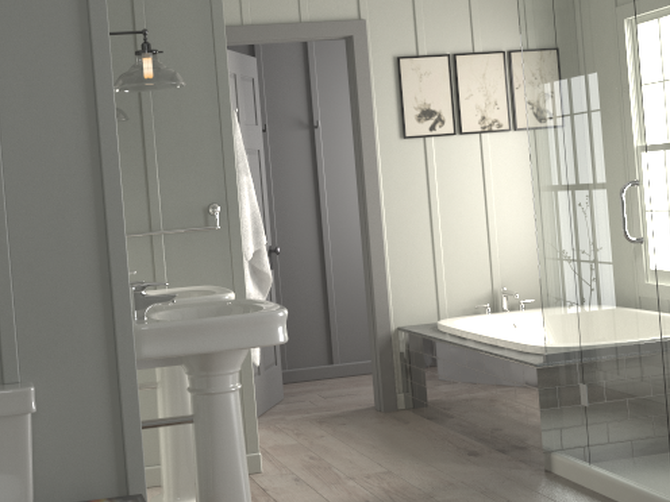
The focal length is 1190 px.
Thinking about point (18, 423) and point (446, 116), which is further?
point (446, 116)

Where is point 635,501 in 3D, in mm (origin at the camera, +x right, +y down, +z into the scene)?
(1102, 923, 4572)

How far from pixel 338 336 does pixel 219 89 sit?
301cm

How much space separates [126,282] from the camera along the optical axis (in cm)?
354

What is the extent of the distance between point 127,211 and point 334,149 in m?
2.91

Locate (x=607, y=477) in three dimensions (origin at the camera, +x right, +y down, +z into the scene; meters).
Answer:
(1.04, 0.87, 4.76)

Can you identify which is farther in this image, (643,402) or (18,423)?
(643,402)

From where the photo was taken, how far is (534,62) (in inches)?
198

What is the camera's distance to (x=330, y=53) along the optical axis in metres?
7.98

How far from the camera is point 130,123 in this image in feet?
17.3

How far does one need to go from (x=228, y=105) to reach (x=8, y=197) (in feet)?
6.86

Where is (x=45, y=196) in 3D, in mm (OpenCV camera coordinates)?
(-856, -161, 3468)

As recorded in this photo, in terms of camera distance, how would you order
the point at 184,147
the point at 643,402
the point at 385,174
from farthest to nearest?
1. the point at 385,174
2. the point at 184,147
3. the point at 643,402

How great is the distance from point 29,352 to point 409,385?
3494 millimetres

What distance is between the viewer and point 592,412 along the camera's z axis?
15.9ft

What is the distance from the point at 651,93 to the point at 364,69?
2.64 meters

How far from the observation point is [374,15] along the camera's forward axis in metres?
6.69

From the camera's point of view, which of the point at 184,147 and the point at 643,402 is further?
the point at 184,147

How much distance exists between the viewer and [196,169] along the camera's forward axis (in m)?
5.38

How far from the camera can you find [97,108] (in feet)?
11.5

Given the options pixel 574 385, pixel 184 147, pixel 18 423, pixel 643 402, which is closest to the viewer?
pixel 18 423

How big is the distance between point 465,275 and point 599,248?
2.24m

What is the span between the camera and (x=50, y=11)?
3.46m
